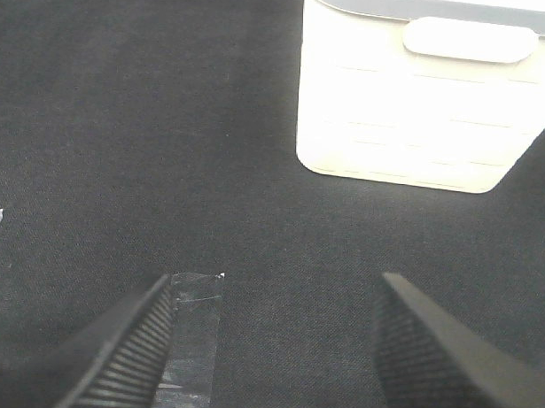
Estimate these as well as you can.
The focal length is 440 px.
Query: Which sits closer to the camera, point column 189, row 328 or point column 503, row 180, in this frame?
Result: Point column 189, row 328.
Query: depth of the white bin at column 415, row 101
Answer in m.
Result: About 0.370m.
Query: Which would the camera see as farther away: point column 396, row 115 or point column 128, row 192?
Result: Point column 128, row 192.
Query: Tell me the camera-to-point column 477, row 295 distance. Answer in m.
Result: About 0.399m.
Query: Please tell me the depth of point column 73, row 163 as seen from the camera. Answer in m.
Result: About 0.468m.
